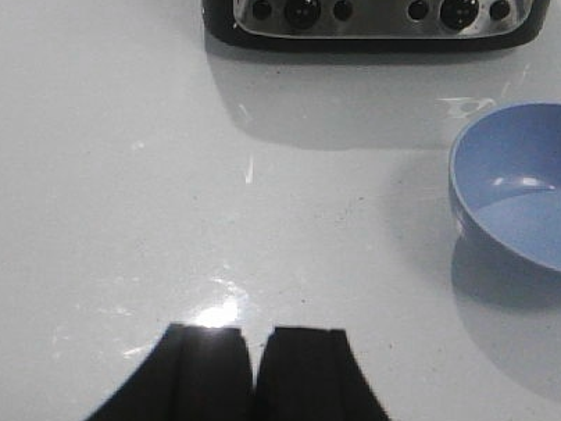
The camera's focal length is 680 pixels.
1. Does the point at <7, 299> fall at a range of less than 30 cm from the camera?
nope
2. Taking the point at <210, 260> as the reference, how far behind it is the point at <479, 60> in depth? I need it in cm. A rough figure will do.
The point at <479, 60> is farther by 13 cm.
3. does the camera sit more than 32 cm from the point at <315, 157>
yep
4. How much distance separates the camera from the point at <49, 174>? I need it in cm. A rough figure will do.
46 cm, roughly.
5. Work out how far the point at <285, 243> is from the camera's viewpoint. I need it in cm. A rough figure will do.
It's roughly 43 cm from the lens.
